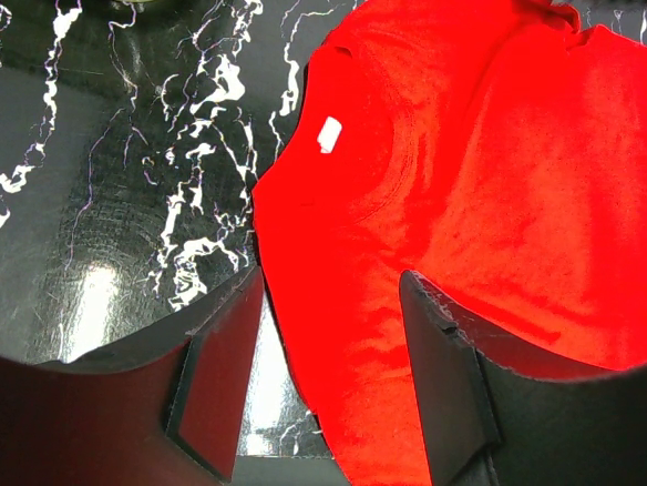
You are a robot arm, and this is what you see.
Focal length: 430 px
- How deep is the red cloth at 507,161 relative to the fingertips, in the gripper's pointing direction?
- 253 mm.
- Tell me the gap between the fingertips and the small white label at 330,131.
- 250 mm.
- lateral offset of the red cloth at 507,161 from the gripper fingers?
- Right by 176 mm.
